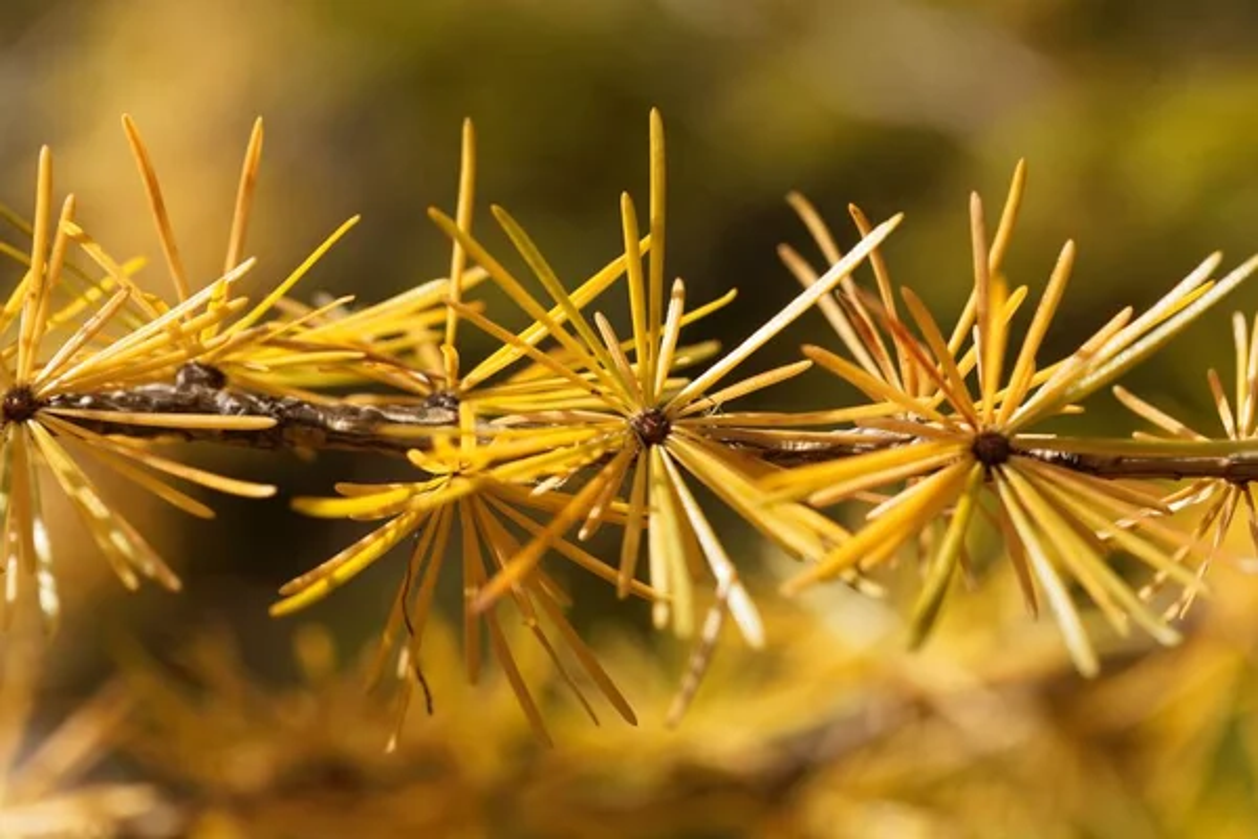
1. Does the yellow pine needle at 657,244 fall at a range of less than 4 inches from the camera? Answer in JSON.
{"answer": false}
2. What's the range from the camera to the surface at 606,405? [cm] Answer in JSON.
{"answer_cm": 17.0}
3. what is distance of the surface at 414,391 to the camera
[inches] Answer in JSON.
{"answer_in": 7.3}
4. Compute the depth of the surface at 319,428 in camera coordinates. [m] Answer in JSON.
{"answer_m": 0.172}
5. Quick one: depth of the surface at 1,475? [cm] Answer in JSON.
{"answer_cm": 16.4}
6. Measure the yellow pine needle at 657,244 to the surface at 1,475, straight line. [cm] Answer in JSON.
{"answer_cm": 6.0}
